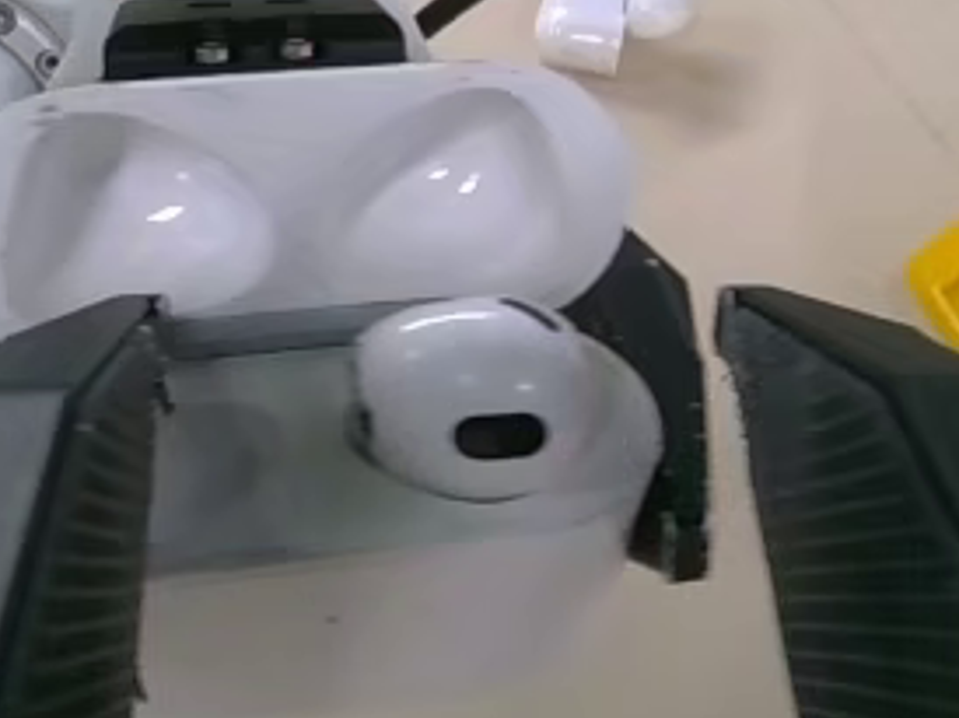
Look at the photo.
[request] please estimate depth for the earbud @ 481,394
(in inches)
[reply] About 4.2 in.
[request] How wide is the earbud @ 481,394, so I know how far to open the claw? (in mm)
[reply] Just about 20 mm.
